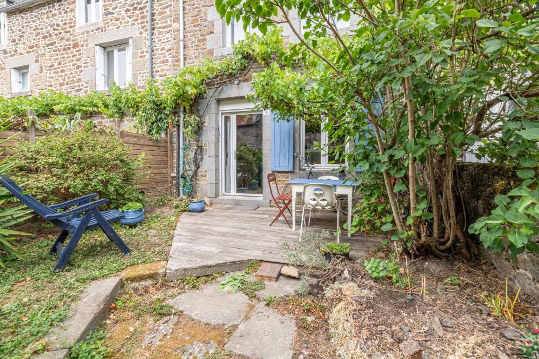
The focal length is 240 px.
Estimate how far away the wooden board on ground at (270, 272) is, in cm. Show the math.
Edge pixels: (257, 270), (280, 274)
Physical span ~ 23.3 cm
Span in the image = sqrt((280 - 257)**2 + (274 - 270)**2) = 23 px
Depth = focal length * physical span / span in the image = 240 * 23.3 / 23 = 243.1 cm
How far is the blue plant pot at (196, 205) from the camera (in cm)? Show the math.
Edge pixels: (188, 206), (205, 206)
Physical span ~ 36.6 cm
Span in the image = 205 - 188 = 17 px
Depth = focal length * physical span / span in the image = 240 * 36.6 / 17 = 516.7 cm
